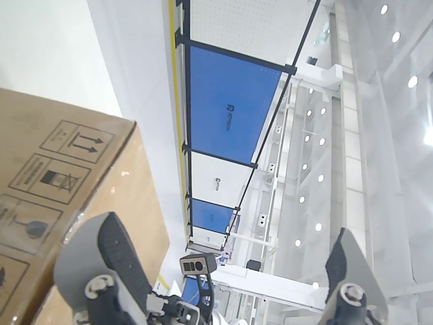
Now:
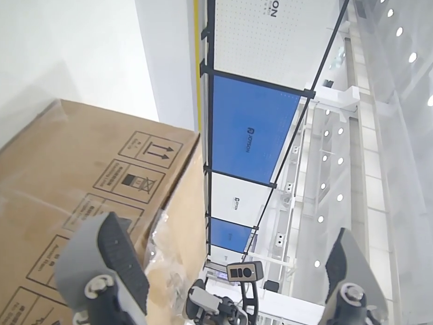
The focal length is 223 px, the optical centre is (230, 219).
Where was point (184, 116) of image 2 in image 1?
[156, 92]
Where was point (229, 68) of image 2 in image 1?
[206, 39]
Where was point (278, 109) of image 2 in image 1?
[258, 86]
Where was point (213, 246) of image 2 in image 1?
[195, 227]
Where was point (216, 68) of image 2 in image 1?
[192, 38]
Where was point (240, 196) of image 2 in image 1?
[221, 176]
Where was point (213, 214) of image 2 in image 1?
[194, 195]
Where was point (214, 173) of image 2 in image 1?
[193, 153]
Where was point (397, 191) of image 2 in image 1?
[374, 172]
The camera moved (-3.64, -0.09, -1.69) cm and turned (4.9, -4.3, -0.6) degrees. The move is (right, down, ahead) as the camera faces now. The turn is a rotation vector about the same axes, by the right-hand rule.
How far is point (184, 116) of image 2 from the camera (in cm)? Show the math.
Same point in image 1: (156, 92)
Lens distortion: small
Without the rotation = (156, 92) rotated by (-4.9, 4.3, 0.6) degrees = (178, 118)
Shift in x = 178 − 184 = -6 px, too small to triangulate
Depth ≈ 219.3 cm
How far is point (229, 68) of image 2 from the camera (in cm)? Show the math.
Same point in image 1: (206, 39)
Lens distortion: too large to triangulate
Depth ≈ 218.4 cm
